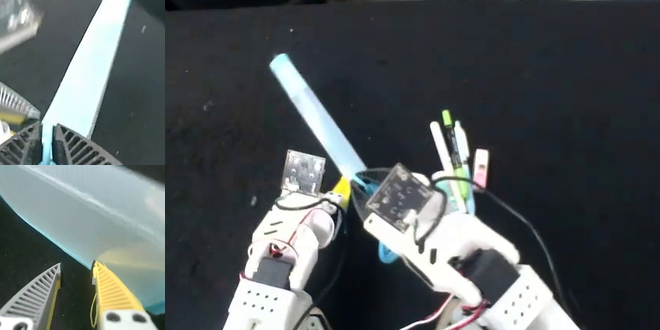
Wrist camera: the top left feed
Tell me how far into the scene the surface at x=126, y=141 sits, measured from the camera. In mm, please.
313 millimeters
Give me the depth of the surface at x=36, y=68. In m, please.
0.335 meters
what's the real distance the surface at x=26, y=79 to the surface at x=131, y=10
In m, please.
0.233 meters
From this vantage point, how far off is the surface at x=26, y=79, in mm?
321 millimeters
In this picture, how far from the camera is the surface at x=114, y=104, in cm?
33.8 centimeters
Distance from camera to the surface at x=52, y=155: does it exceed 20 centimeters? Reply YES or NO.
NO
